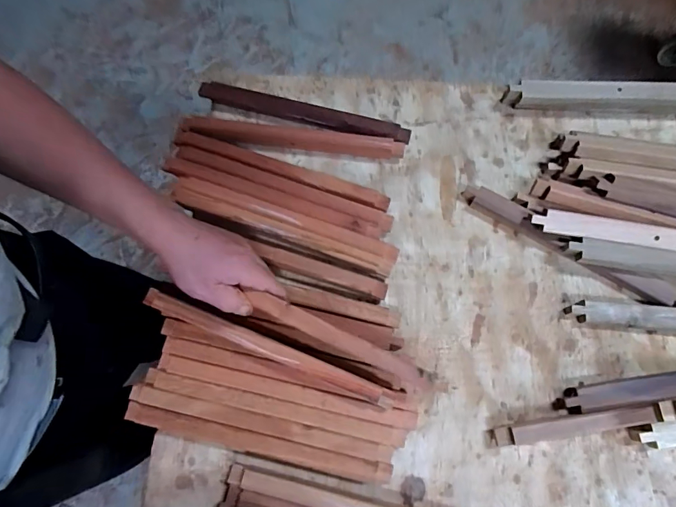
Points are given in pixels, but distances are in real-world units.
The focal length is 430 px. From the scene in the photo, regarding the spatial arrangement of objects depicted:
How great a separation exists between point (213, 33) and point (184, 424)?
148.1 cm

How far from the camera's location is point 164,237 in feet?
1.395

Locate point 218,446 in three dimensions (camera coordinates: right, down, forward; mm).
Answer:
(-141, 229, 517)

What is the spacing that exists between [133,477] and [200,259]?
1.038m

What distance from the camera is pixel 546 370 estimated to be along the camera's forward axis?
523 millimetres

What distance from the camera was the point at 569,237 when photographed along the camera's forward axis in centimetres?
53.5

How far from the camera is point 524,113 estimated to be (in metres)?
0.634

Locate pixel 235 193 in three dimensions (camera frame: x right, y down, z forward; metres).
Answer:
(-0.136, -0.080, 0.577)

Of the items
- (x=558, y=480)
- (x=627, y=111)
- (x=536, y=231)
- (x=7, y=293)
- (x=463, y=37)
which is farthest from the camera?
(x=463, y=37)

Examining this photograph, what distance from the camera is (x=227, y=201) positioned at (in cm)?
57.7

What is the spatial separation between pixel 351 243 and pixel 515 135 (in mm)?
308

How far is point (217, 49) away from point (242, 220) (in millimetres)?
1296

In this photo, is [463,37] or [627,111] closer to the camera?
[627,111]

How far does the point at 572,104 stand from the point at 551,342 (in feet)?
1.187

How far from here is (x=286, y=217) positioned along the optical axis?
0.565 meters

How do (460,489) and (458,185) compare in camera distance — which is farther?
(458,185)

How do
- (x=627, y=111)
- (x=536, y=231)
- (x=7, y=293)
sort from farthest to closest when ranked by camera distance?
(x=627, y=111) > (x=536, y=231) > (x=7, y=293)

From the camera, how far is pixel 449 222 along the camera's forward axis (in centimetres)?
58.7

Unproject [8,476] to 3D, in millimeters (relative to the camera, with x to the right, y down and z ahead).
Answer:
(-292, 198, 400)

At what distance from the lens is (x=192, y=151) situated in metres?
0.598

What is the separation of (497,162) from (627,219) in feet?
0.616

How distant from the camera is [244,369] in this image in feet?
1.670
